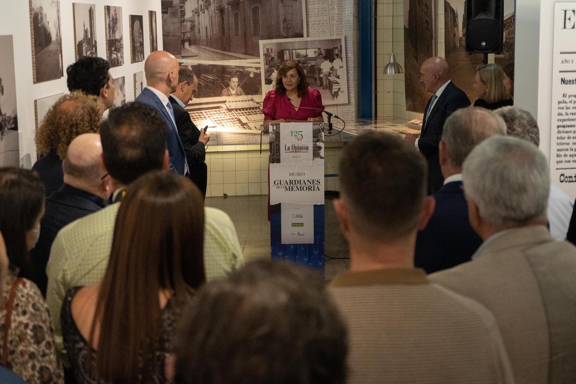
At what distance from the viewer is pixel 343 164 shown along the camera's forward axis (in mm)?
1519

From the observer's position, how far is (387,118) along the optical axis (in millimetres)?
10211

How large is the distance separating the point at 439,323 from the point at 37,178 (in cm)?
155

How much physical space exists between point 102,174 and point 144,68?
4200 mm

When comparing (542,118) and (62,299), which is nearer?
(62,299)

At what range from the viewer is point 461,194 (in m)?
2.35

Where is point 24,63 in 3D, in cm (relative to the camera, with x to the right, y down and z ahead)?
(-149, -73, 346)

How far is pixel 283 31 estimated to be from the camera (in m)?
9.12

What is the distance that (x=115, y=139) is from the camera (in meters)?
2.24

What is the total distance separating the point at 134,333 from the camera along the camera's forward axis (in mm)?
1443

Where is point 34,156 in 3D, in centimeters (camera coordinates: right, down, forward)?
(-153, -21, 368)

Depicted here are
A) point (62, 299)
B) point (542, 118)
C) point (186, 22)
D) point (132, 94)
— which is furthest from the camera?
point (186, 22)

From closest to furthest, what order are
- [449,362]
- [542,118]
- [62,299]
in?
[449,362] → [62,299] → [542,118]

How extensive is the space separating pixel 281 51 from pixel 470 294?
795cm

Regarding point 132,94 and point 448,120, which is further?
point 132,94

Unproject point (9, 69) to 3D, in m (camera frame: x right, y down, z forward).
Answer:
(-1.46, -0.65, 3.21)

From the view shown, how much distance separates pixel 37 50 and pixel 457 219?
272 cm

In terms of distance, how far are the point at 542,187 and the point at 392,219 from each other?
0.53 m

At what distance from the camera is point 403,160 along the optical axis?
1477 millimetres

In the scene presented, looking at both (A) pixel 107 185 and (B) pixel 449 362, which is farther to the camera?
(A) pixel 107 185

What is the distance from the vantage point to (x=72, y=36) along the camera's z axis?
439 centimetres

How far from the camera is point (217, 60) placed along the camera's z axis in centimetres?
908

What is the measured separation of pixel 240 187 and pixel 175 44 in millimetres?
2287
